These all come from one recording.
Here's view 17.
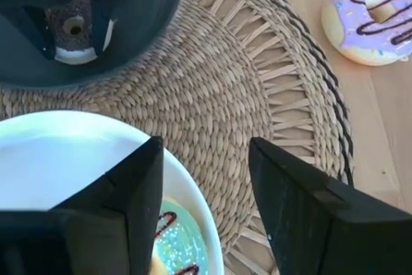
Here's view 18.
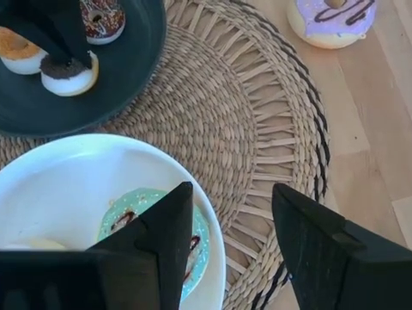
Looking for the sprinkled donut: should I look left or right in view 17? right
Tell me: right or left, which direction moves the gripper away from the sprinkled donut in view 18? left
